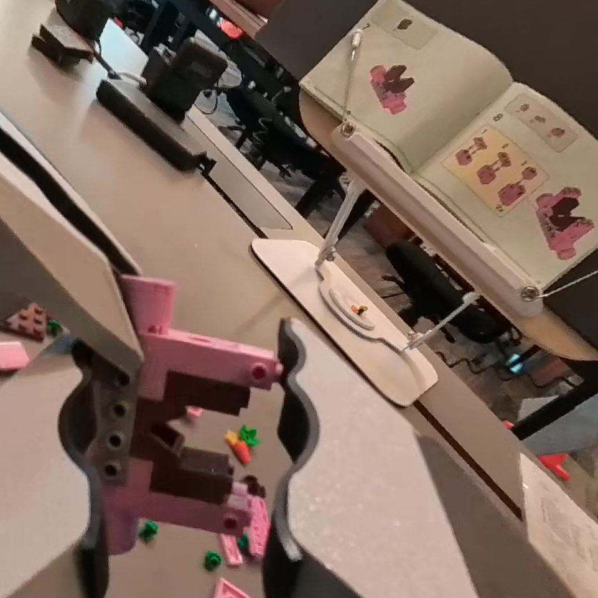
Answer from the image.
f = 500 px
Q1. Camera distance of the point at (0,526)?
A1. approximately 6.1 cm

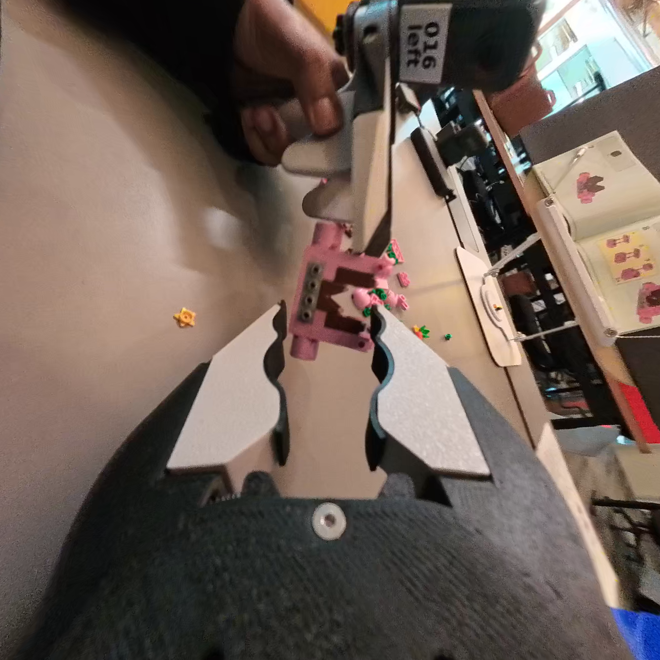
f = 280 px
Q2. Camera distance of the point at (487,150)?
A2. approximately 179.2 cm

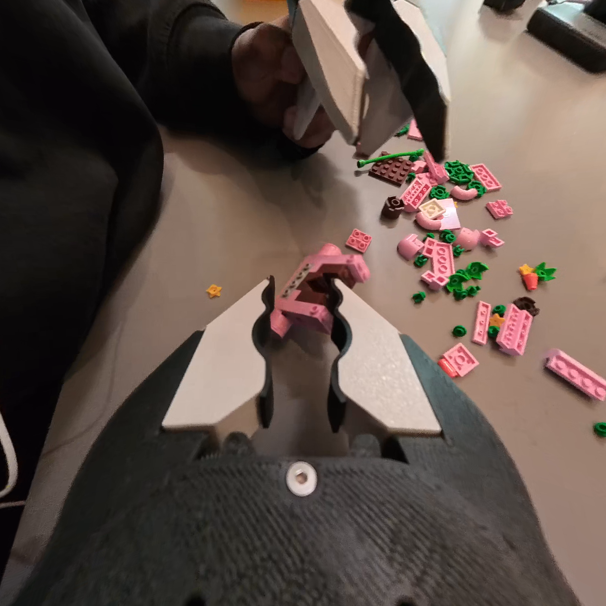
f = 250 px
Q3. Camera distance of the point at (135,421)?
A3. approximately 6.4 cm

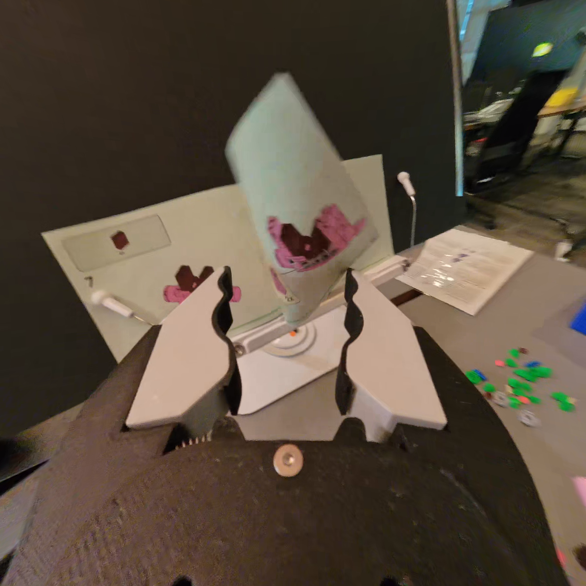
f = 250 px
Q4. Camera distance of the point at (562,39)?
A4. approximately 368.8 cm

